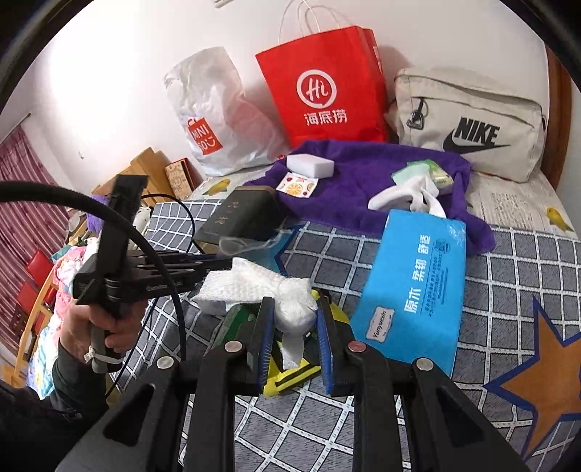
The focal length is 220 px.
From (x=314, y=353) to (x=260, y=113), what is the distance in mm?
509

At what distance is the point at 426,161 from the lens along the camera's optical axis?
0.310m

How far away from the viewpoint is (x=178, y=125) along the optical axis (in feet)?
2.264

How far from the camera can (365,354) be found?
7.3 centimetres

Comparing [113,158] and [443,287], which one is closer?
[443,287]

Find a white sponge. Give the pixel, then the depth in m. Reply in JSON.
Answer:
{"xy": [311, 165], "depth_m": 0.368}

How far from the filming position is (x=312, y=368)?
17.8cm

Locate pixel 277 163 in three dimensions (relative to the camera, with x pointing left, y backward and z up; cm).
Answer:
(3.5, -41.3, 16.1)

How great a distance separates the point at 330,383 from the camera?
0.222ft

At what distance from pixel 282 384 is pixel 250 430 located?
0.066m

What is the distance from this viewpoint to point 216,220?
29.9cm

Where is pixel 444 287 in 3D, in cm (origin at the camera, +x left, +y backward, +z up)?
(-11.6, -14.5, -3.2)

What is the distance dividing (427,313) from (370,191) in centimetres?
24.3

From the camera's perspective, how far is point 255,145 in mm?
479

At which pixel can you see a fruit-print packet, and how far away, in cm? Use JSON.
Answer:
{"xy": [298, 185], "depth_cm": 37.0}

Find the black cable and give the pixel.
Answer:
(158, 264)

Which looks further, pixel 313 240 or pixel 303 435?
pixel 313 240

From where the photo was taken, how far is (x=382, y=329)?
5.65 inches

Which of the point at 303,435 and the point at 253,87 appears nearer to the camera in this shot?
the point at 303,435

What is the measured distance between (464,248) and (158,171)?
1103 millimetres
